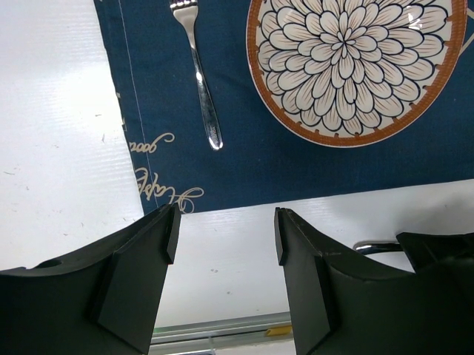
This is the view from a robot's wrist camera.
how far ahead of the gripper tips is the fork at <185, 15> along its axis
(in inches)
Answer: Roughly 8.8 inches
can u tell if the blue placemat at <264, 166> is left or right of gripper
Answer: Right
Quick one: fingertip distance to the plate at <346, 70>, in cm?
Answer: Roughly 23.5 centimeters
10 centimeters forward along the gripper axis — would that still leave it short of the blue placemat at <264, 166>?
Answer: Yes
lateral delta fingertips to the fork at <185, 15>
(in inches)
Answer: 1.8 inches left
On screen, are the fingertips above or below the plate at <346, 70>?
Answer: Below
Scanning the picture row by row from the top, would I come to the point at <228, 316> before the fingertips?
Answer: No
